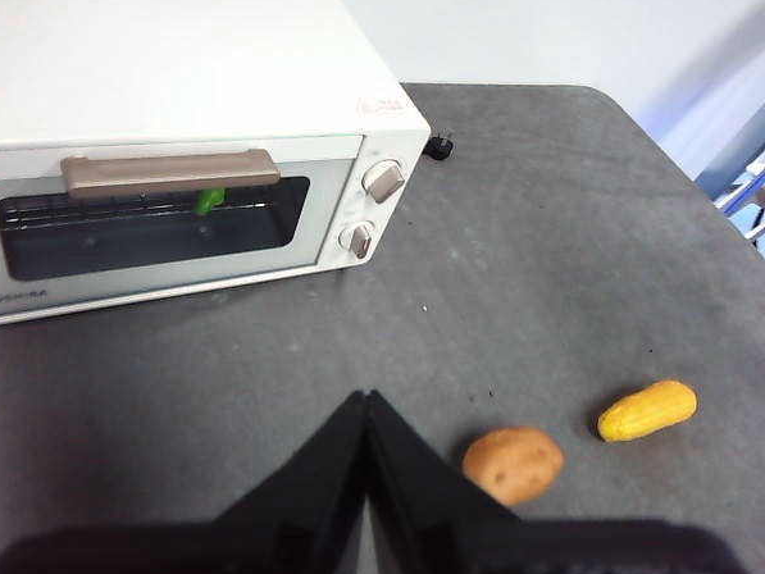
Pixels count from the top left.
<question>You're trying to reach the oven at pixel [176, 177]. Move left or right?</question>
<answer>Left.</answer>
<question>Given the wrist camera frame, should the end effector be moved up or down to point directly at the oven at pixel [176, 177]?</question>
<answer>Up.</answer>
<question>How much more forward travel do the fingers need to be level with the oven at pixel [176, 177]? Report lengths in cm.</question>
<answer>25.7 cm.</answer>
